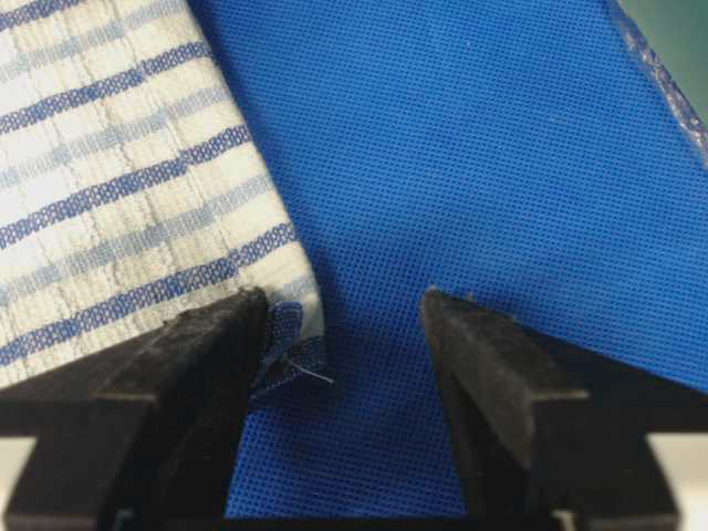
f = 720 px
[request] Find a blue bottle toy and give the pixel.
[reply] I can't see the blue bottle toy here.
[request] Find the towel. Give the pixel, then the depth in mm.
[reply] (121, 166), 164 mm
